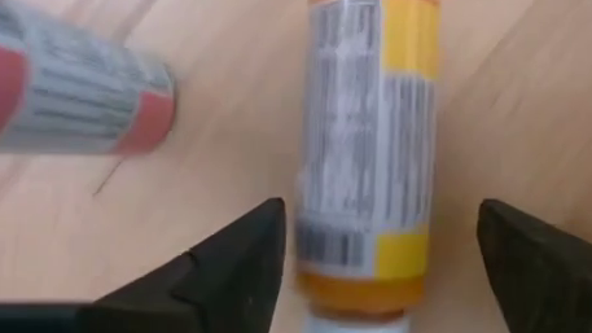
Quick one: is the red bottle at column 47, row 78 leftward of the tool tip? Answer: yes
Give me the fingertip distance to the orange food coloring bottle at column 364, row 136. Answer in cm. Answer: 2.6 cm
